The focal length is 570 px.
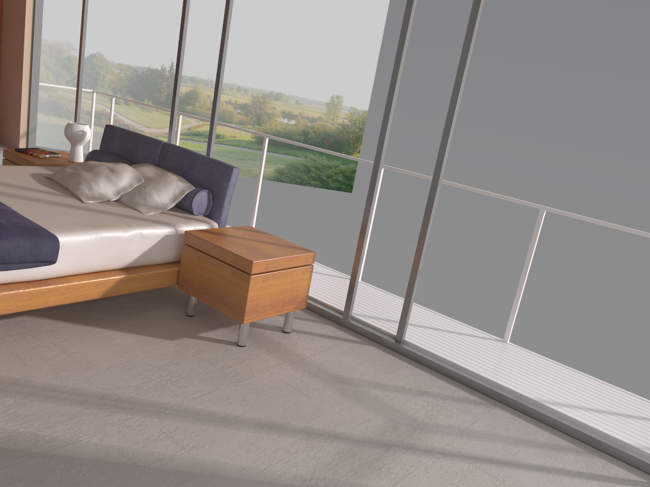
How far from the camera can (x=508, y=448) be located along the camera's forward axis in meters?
2.86

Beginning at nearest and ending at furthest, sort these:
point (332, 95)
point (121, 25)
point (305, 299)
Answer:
point (305, 299), point (121, 25), point (332, 95)

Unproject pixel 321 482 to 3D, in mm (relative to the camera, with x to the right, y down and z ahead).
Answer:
(-16, 989, 2345)

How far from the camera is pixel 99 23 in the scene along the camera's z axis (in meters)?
21.5

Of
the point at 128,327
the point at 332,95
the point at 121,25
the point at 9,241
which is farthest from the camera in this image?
the point at 332,95

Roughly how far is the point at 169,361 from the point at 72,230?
91cm

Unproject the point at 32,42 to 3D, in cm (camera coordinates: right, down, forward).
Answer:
(-332, -228, 645)

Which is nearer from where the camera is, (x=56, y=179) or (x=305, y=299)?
(x=305, y=299)

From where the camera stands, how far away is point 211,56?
2262 cm

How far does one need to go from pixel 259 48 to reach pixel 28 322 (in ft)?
70.0

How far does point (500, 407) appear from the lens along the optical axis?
10.7 feet

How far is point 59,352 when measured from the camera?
9.72 feet

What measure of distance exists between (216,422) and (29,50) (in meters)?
5.66

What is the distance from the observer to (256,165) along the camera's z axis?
2416cm

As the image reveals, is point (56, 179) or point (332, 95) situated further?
point (332, 95)

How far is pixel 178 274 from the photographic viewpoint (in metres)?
3.67

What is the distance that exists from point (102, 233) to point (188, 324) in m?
0.78

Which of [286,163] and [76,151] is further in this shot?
[286,163]

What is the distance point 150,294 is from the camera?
3935mm

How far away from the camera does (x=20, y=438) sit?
2.27m

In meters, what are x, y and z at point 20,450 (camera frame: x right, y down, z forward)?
(-1.18, 0.81, 2.20)

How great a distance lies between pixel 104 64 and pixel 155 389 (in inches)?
867

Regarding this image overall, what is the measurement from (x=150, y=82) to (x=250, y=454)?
878 inches
